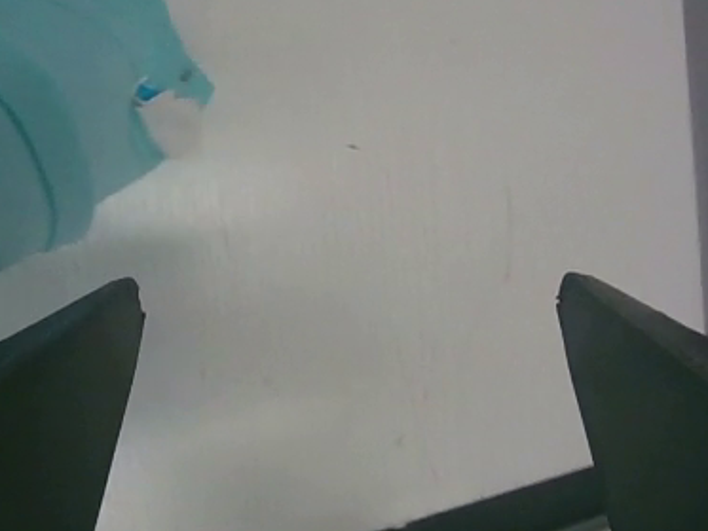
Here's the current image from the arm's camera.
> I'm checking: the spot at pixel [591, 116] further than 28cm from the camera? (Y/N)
Y
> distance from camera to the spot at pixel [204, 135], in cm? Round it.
roughly 31cm
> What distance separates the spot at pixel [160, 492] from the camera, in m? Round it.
roughly 0.31m
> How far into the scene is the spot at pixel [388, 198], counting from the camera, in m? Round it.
roughly 0.35m
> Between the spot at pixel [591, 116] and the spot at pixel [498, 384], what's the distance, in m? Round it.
roughly 0.15m
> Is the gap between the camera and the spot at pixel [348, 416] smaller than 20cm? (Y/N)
N
